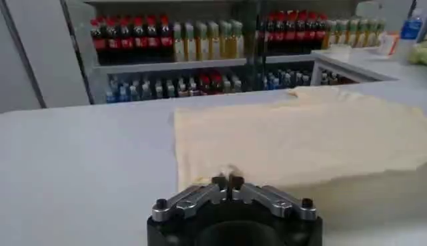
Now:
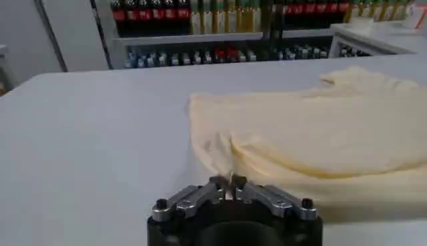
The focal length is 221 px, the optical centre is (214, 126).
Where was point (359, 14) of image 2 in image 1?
[336, 41]
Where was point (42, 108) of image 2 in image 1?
[0, 156]
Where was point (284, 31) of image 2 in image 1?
[267, 57]
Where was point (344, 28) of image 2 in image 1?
[324, 54]
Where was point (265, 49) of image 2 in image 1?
[250, 74]
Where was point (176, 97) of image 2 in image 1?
[163, 137]
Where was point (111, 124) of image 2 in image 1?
[86, 174]
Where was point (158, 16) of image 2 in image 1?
[140, 44]
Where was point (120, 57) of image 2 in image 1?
[100, 85]
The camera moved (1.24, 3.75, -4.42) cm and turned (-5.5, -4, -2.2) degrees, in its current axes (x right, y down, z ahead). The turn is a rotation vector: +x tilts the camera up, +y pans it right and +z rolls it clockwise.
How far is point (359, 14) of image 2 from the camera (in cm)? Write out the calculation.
In image 1: (336, 41)
Lens distortion: small
Without the rotation = (336, 41) rotated by (5.5, 4, 2.2) degrees = (367, 17)
Parallax in x = 367 - 359 = 8 px, too small to triangulate
Estimated depth ≈ 136.6 cm
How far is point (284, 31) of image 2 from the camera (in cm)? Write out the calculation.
In image 1: (267, 57)
Lens distortion: small
Without the rotation = (267, 57) rotated by (5.5, 4, 2.2) degrees = (289, 34)
Parallax in x = 289 - 284 = 5 px, too small to triangulate
Estimated depth ≈ 134.4 cm
